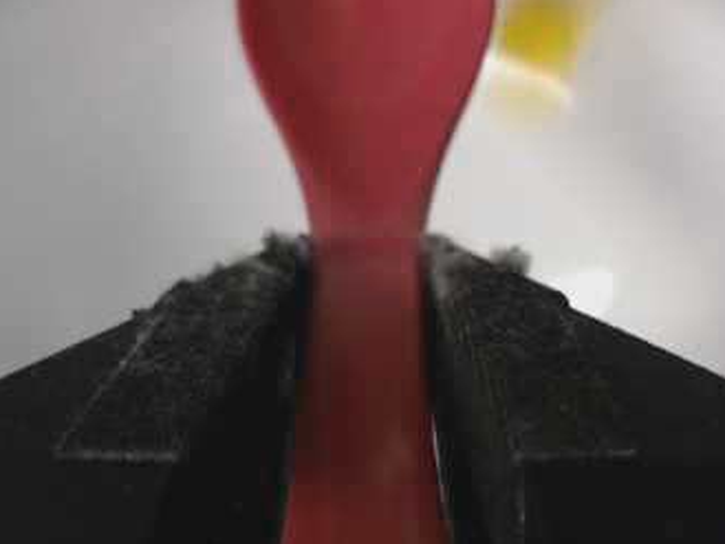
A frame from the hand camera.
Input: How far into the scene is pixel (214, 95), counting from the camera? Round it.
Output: 28 centimetres
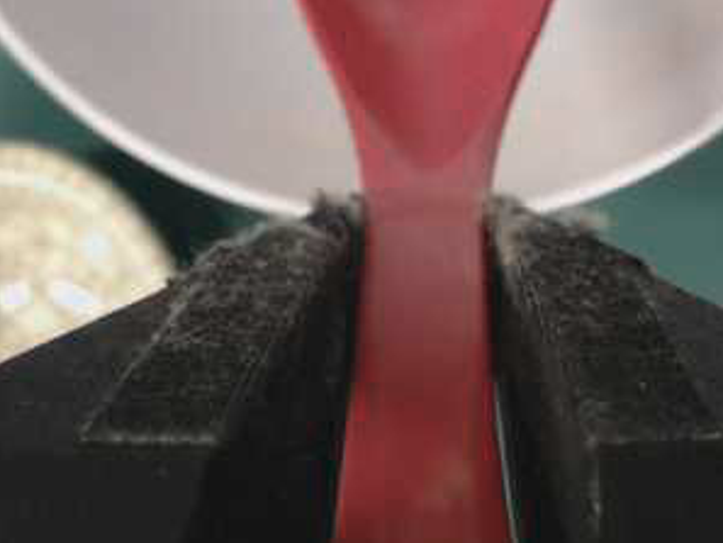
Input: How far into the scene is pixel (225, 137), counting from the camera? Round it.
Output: 24 centimetres
